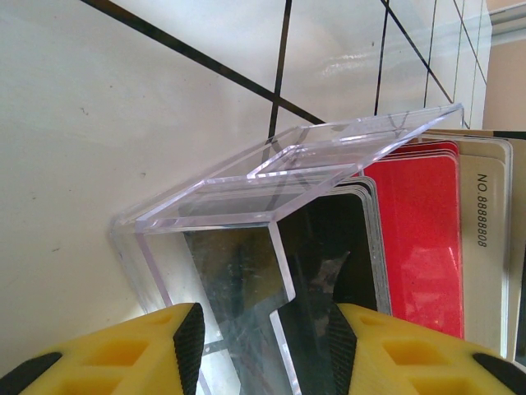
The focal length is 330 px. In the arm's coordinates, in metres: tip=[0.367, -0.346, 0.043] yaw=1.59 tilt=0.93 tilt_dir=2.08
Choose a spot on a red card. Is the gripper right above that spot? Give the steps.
Red card: at (417, 185)
Going straight down, the gripper lands at: (266, 317)
Gap right in the image ≈ 0.040 m
Gap up in the image ≈ 0.037 m
Image right, in the arm's axes = (cos(yaw), sin(yaw)) = (cos(1.59), sin(1.59)) = (-0.019, 1.000)
Image up, in the arm's axes = (-sin(yaw), cos(yaw)) = (-1.000, -0.019)
Move = gap right × image right + gap up × image up = 0.040 × (-0.019, 1.000) + 0.037 × (-1.000, -0.019) = (-0.038, 0.039) m
Goal = tip + move = (0.367, -0.346) + (-0.038, 0.039) = (0.329, -0.307) m
Distance to move = √((-0.038)² + 0.039²) = 0.054 m
Lined up (within 0.02 m)? 0.054 ≥ 0.02, so no
